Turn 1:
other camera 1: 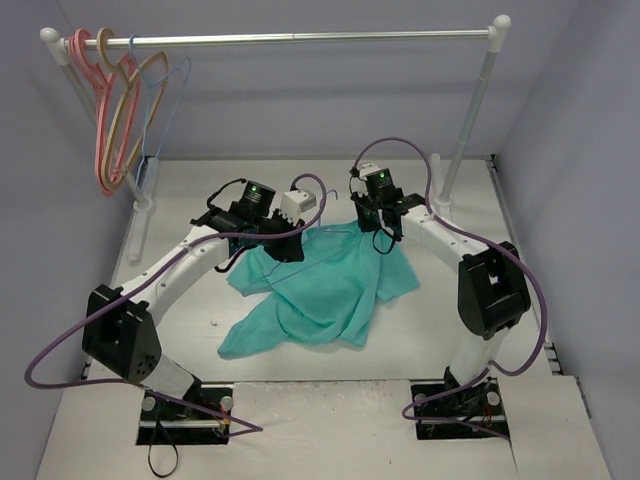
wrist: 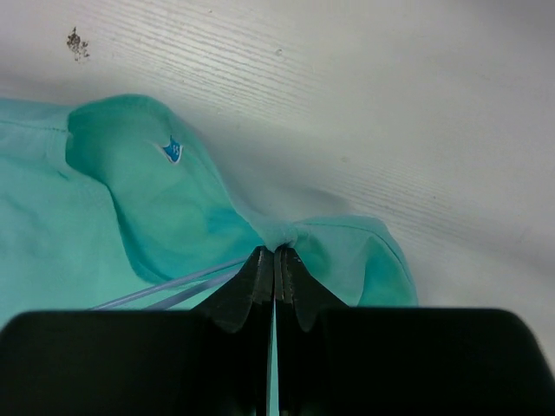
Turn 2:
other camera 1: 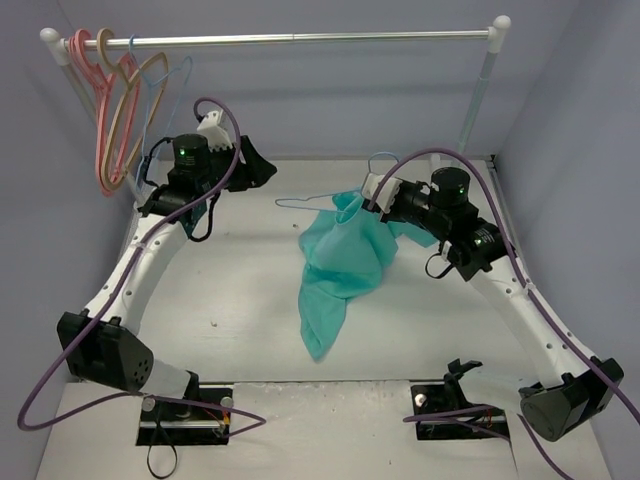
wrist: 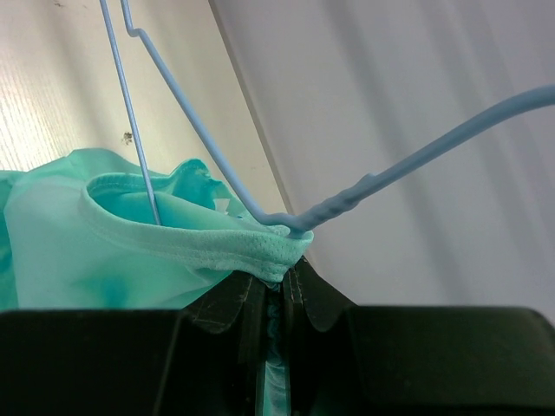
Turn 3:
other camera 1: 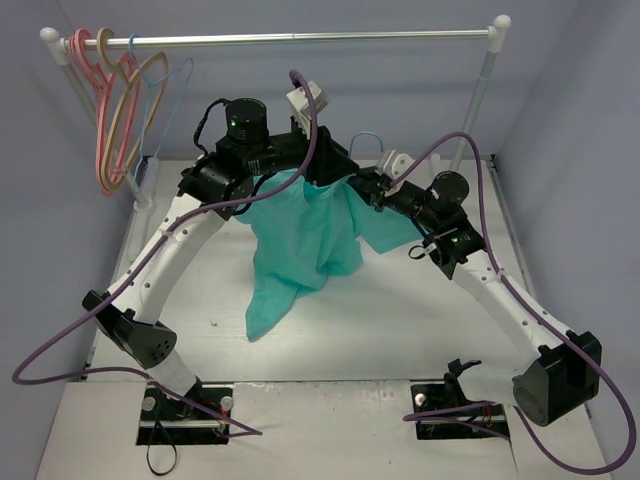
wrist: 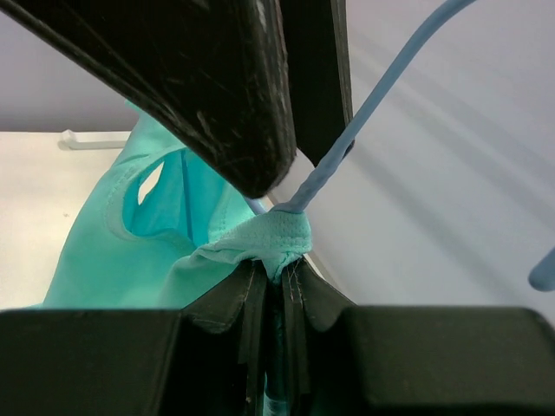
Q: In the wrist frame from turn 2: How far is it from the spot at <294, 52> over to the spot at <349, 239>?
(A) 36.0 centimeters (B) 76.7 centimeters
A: A
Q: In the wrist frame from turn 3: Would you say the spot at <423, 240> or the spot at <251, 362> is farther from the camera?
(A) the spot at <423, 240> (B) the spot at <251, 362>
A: A
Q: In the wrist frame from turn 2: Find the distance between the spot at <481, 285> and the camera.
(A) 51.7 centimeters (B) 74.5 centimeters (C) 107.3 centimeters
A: A
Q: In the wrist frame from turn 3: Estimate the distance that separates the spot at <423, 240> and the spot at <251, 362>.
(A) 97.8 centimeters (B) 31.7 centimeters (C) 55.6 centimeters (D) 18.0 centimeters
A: C
